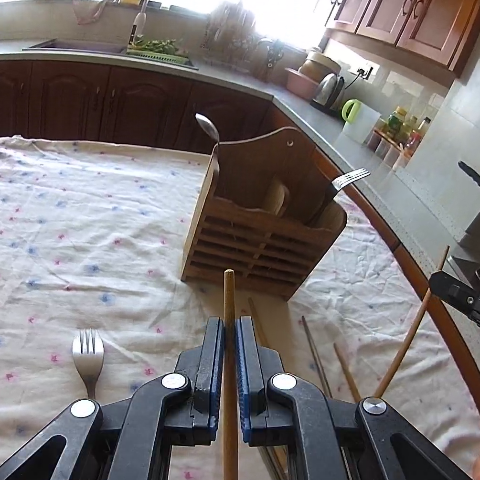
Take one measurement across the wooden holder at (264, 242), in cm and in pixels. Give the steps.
Real size ≈ 18.8 cm
Edges: (254, 290), (284, 127)
Apparent size = √((284 - 254)² + (290 - 127)²) = 166 px
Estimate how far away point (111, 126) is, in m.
1.146
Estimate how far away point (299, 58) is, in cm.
146.9
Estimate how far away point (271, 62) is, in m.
1.383
